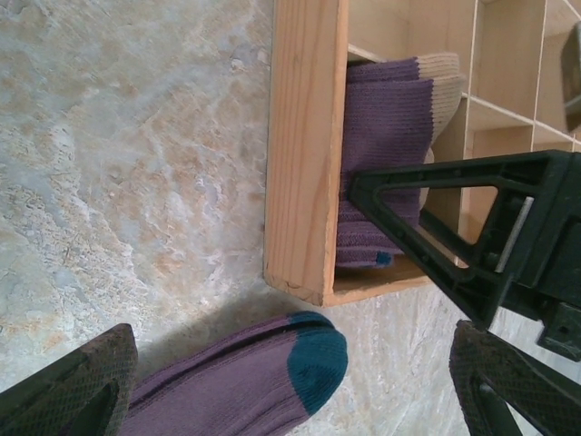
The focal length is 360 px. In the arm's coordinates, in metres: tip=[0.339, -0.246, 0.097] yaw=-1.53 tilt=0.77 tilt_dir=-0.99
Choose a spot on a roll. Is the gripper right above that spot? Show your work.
Roll: pixel (381, 136)
Going straight down, the gripper lands at: (170, 275)
Gap right in the picture ≈ 0.083 m
Gap up in the picture ≈ 0.063 m
Picture right, in the arm's axes = (cos(yaw), sin(yaw)) = (cos(-1.53), sin(-1.53)) = (0.041, -0.999)
Picture up, in the arm's axes = (-sin(yaw), cos(yaw)) = (0.999, 0.041)
Move = gap right * picture right + gap up * picture up = 0.083 * (0.041, -0.999) + 0.063 * (0.999, 0.041) = (0.066, -0.080) m
Target = tip + move = (0.339, -0.246) + (0.066, -0.080) = (0.405, -0.326) m
Distance to move = sqrt(0.066^2 + (-0.080)^2) = 0.104 m
Lined up (within 0.02 m)? 0.104 >= 0.02, so no
